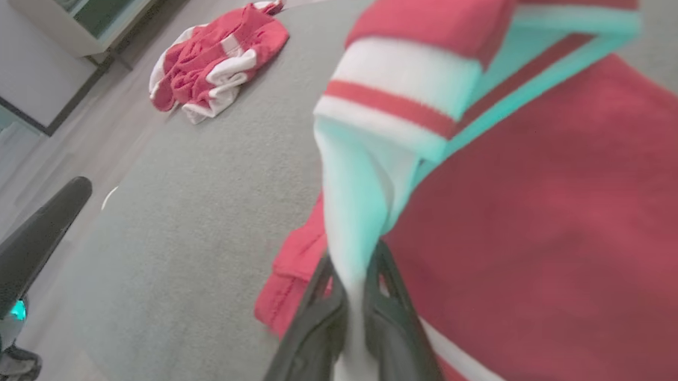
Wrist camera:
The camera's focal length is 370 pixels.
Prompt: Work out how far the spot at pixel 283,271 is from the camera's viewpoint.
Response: Around 21.8 cm.

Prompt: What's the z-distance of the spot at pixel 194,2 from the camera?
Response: 212.0 cm from the camera.

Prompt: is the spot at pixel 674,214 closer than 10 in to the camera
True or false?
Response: True.

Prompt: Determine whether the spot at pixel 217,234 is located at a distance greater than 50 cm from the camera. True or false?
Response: False.

